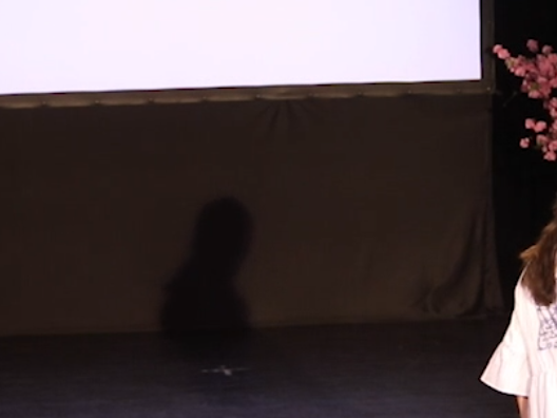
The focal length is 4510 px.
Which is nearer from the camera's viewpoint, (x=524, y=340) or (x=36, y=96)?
(x=524, y=340)

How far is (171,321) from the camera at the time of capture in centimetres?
1770

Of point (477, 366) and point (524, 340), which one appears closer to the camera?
point (524, 340)

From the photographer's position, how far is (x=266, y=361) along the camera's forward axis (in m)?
16.4

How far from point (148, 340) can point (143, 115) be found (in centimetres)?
88

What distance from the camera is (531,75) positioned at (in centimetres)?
1909

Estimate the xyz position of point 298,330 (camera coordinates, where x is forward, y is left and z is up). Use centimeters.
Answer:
(1767, -8, -48)

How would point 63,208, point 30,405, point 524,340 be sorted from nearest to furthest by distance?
1. point 524,340
2. point 30,405
3. point 63,208

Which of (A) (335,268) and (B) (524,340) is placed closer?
(B) (524,340)

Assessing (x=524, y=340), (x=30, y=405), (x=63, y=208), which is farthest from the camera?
(x=63, y=208)

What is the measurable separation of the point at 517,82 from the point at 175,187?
10.5 feet

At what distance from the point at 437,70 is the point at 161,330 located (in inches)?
58.6

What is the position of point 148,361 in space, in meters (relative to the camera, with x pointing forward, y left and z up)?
(16.47, 0.48, -0.56)

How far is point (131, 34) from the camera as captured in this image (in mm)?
17353

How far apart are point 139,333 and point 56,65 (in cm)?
113

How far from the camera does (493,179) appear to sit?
1980 cm

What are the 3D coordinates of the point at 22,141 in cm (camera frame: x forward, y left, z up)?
(1739, 98, 26)

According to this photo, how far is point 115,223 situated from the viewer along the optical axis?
17.6 metres

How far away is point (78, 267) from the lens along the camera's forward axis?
17560 millimetres

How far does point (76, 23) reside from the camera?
17.3 m

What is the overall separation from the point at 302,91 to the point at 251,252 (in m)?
0.66

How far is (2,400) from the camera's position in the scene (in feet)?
49.3

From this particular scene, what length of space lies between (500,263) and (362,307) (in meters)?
2.55
